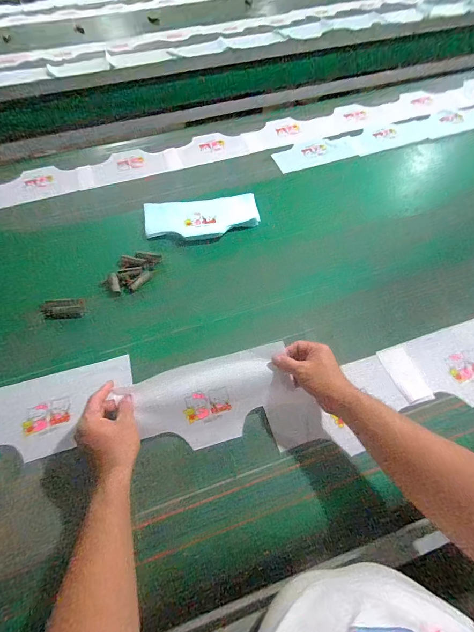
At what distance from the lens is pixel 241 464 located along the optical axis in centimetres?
55.7

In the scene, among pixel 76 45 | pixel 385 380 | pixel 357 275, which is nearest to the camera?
pixel 385 380

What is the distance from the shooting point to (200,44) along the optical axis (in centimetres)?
153.2

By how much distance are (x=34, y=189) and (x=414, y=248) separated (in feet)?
3.523

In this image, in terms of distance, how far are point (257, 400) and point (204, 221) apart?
483 mm

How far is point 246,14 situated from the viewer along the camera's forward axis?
193.1 centimetres

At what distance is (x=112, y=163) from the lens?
1.008m

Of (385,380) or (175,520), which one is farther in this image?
(385,380)

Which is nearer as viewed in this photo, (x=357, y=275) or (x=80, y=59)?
(x=357, y=275)

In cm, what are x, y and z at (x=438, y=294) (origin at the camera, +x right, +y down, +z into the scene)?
(47.1, -4.9, 74.6)

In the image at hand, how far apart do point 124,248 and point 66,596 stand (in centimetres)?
88.4

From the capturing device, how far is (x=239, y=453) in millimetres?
563

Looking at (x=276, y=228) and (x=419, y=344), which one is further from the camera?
(x=276, y=228)

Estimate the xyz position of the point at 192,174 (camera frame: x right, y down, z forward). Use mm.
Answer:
(-143, -452, 1022)

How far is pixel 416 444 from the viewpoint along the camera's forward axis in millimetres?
408

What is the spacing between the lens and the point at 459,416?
810 mm

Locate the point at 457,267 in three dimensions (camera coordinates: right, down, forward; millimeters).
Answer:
(509, -111, 739)

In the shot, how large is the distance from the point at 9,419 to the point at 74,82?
1.545 metres

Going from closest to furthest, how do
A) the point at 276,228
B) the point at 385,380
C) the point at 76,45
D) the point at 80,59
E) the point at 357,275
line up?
the point at 385,380
the point at 357,275
the point at 276,228
the point at 80,59
the point at 76,45

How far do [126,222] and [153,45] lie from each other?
119.3 cm

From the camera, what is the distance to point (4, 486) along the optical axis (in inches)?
21.29

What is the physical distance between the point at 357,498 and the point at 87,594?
0.397 m

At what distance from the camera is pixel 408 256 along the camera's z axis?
28.64 inches
